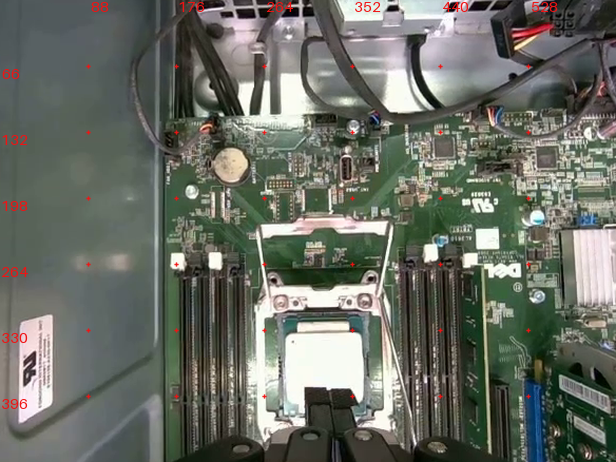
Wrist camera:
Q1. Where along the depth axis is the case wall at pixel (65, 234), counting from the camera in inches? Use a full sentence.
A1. The camera's distance to the case wall at pixel (65, 234) comes out to 5.7 inches.

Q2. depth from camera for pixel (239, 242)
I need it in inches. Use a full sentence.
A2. Relative to the camera, pixel (239, 242) sits at a depth of 9.4 inches.

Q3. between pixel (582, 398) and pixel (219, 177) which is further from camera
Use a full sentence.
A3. Between pixel (219, 177) and pixel (582, 398), the one that lies farther from the camera is pixel (219, 177).

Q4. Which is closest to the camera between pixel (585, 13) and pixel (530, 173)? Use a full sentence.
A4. Weighing pixel (585, 13) against pixel (530, 173) for camera distance, the nearer is pixel (585, 13).

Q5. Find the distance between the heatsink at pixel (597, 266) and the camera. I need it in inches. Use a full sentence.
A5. The heatsink at pixel (597, 266) is at a depth of 8.9 inches.

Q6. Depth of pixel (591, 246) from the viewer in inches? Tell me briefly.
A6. The camera depth at pixel (591, 246) is 9.0 inches.

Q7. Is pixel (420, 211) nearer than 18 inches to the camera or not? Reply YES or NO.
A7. YES

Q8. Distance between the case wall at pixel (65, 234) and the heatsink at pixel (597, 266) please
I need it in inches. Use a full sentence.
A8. The straight-line distance between the case wall at pixel (65, 234) and the heatsink at pixel (597, 266) is 10.1 inches.

